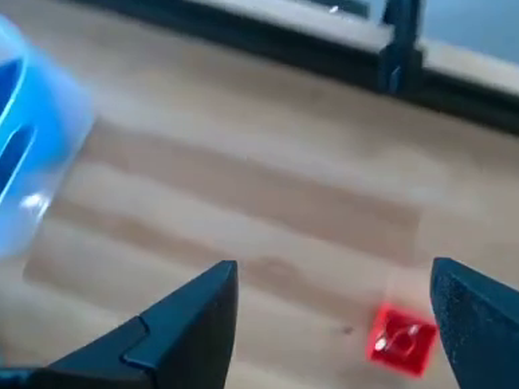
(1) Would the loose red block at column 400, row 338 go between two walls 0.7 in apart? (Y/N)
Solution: N
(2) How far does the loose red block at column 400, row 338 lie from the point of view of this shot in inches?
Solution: 9.9 in or so.
